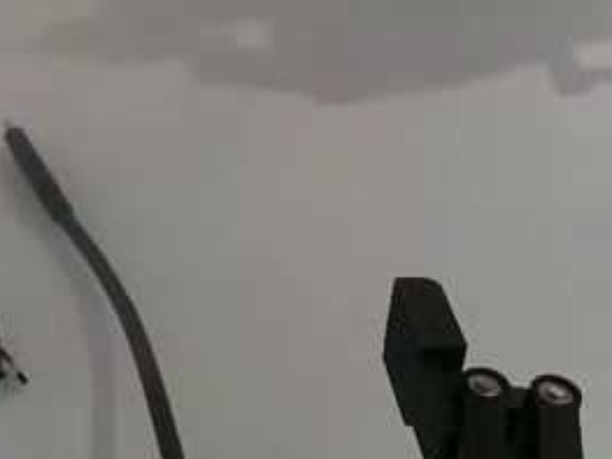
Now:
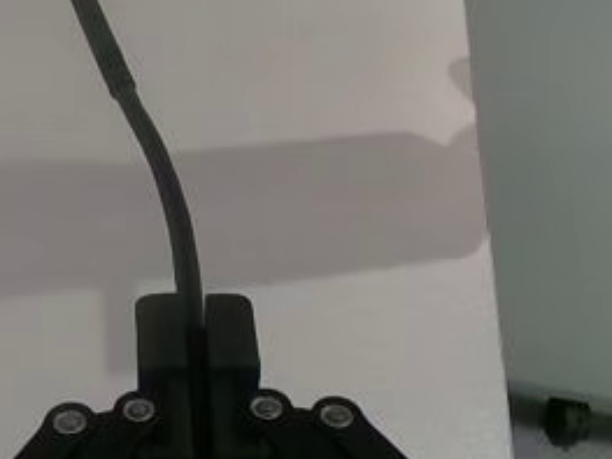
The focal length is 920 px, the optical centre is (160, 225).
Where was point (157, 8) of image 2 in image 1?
out of view
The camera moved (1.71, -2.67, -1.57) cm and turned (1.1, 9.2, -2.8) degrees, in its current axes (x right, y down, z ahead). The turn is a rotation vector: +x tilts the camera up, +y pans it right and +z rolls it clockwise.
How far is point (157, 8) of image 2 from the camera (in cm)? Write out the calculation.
Match in image 1: out of view, so can't triangulate
Estimated depth ≈ 39.9 cm
